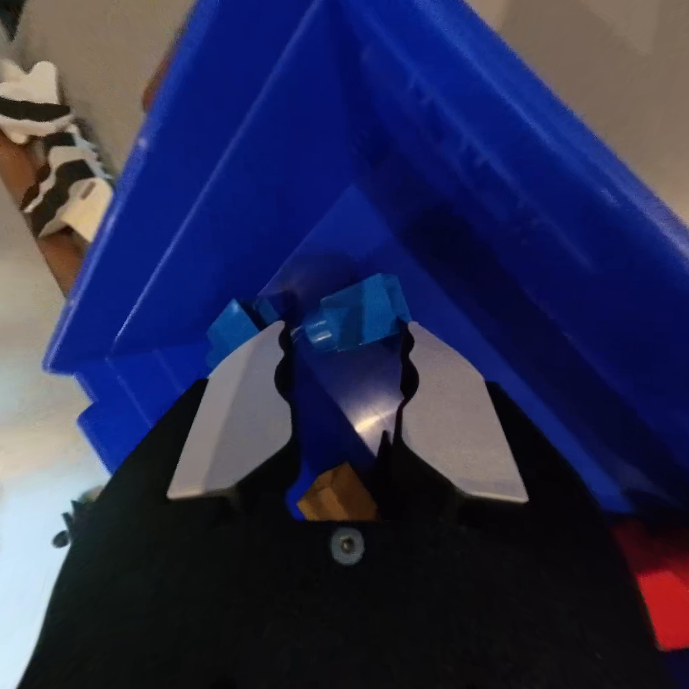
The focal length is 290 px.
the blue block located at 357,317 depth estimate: 0.147 m.
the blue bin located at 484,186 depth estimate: 0.096 m.
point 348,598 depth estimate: 0.044 m.
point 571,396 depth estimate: 0.147 m.
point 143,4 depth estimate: 0.208 m.
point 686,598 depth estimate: 0.116 m.
